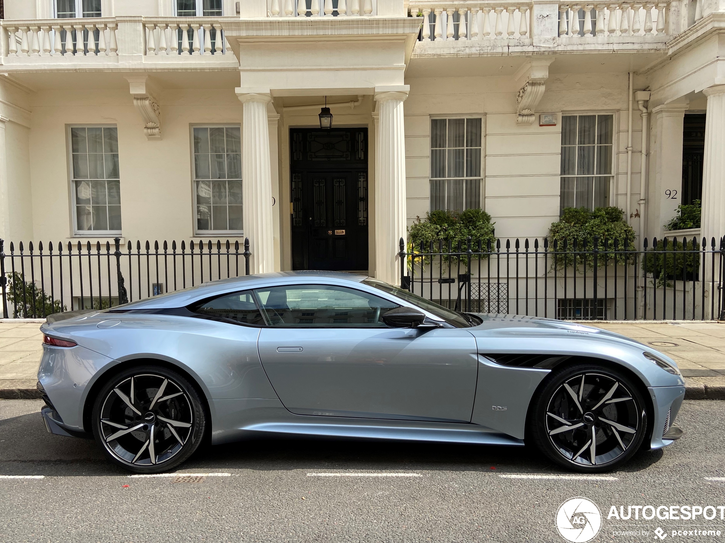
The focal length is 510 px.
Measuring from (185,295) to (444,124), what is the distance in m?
8.41

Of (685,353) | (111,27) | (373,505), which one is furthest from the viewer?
(111,27)

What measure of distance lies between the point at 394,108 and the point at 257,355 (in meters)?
6.20

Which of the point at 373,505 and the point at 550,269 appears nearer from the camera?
the point at 373,505

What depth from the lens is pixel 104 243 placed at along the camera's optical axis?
35.8 ft

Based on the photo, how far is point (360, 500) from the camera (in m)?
3.05

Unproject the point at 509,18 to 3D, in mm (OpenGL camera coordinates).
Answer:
(2688, 4621, -9304)

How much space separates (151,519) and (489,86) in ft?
32.7

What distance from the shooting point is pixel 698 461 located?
11.7ft

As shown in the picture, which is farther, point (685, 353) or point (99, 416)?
point (685, 353)

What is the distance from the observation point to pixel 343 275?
158 inches

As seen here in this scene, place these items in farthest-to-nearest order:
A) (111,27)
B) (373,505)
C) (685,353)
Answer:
(111,27) > (685,353) > (373,505)

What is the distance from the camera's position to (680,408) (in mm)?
4172

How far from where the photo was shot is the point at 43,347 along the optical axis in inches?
139

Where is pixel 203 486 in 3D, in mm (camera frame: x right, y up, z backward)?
(-1009, -1366, -3234)

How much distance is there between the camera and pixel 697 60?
8832 mm

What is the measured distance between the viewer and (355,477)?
336 cm

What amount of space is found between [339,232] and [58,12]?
7.53m

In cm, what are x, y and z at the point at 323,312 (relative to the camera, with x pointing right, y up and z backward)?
(-28, -29, -364)

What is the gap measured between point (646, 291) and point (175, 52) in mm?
10124

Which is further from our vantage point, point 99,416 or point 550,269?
point 550,269

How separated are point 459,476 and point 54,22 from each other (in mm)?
10727

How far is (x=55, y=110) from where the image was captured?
10.8 metres
